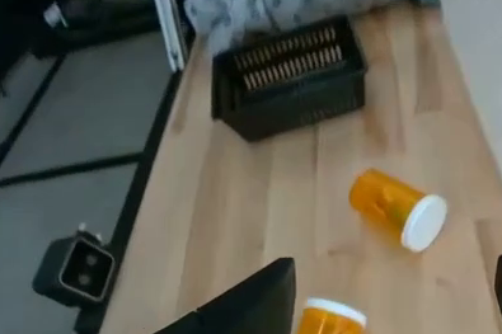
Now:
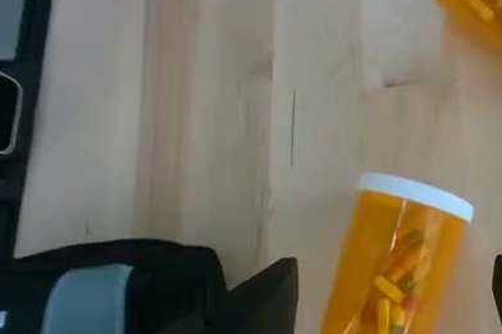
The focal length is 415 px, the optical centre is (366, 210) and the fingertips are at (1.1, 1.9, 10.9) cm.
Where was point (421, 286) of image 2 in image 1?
out of view
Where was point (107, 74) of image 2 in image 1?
[164, 251]
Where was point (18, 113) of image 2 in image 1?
[109, 275]
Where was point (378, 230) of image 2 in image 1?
[315, 333]
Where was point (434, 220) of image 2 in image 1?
[347, 326]
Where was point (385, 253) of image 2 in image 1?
out of view
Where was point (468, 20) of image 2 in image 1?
[371, 217]
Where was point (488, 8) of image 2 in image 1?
[382, 210]
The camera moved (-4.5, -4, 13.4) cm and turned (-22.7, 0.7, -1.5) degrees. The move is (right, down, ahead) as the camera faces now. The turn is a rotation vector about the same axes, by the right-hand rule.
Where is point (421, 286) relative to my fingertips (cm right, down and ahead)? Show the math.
Match in image 1: out of view, so can't triangulate
Depth by eye ~ 15.4 cm
Right of the camera = (x - centre x) * depth / focal length = (421 - 366) * 15.4 / 415 = 2.0 cm
Down from the camera = (y - centre y) * depth / focal length = (286 - 210) * 15.4 / 415 = 2.8 cm
Offset = (right, down, depth) - fingertips = (2.0, 2.8, 15.4) - (1.1, 1.9, 10.9) = (0.9, 0.9, 4.5) cm
Would the fingertips close on that exact spot? no
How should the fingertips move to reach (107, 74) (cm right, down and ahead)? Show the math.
Match in image 1: (164, 251)
Lens distortion: small
With the camera's turn undone = (164, 251) rotated by (22.7, -0.7, 1.5) degrees = (150, 77)
Parallax in x = 150 - 107 = 43 px
Pixels from centre = 150 - 366 = -216 px
Depth = (focal length * move right - pixels from centre * move ahead) / parallax = (415 * (-4.5) - (-216) * 13.4) / 43 = (-1867.5 - (-2894.4)) / 43 = 1026.9 / 43 = 23.9 cm
Right of the camera ~ -15.1 cm
Down from the camera ~ -8.0 cm
Offset = (right, down, depth) - fingertips = (-15.1, -8.0, 23.9) - (1.1, 1.9, 10.9) = (-16.2, -9.9, 13.0) cm
Would the fingertips close on that exact spot? no
